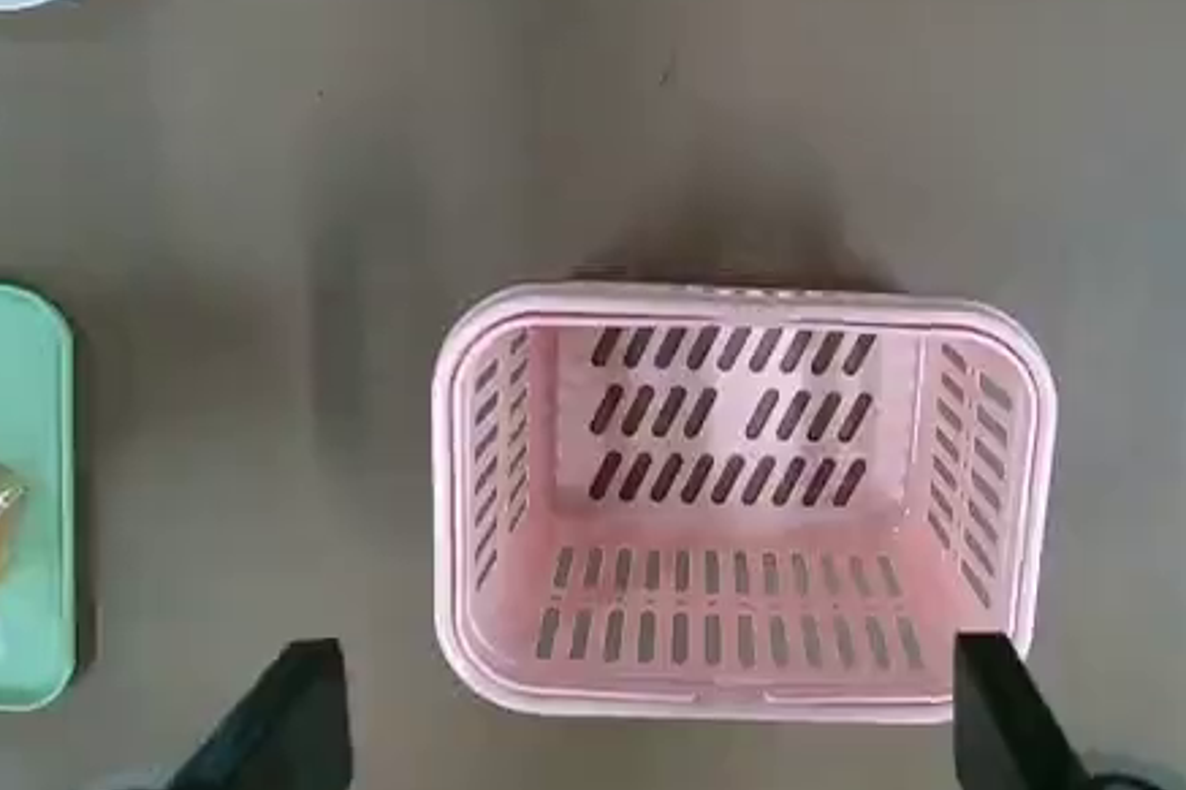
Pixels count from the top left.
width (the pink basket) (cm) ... 27.4
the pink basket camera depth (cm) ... 62.9
